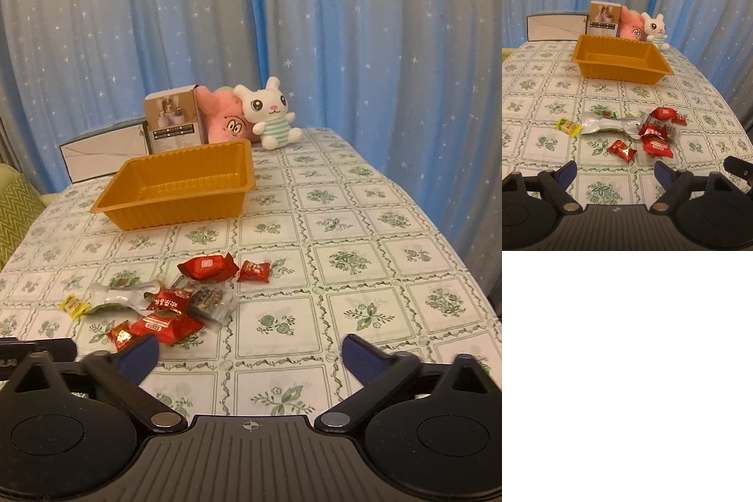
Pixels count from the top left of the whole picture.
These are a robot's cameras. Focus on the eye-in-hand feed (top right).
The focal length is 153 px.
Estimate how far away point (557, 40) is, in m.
0.557
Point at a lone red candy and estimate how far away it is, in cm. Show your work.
Pixel: (621, 151)
Endpoints: (612, 144), (633, 157)
Span in pixels = √((633 − 612)² + (157 − 144)²) = 25 px
Real span ≈ 4.4 cm
Depth = focal length × real span ÷ span in pixels = 153 × 4.4 ÷ 25 = 26.9 cm
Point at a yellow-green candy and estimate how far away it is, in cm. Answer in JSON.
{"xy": [568, 127], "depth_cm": 27.1}
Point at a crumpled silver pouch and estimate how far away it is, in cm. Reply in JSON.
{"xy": [609, 125], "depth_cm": 27.7}
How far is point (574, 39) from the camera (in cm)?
57.3
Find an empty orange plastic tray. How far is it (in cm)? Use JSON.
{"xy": [620, 58], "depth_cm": 50.6}
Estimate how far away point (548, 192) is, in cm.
6.9
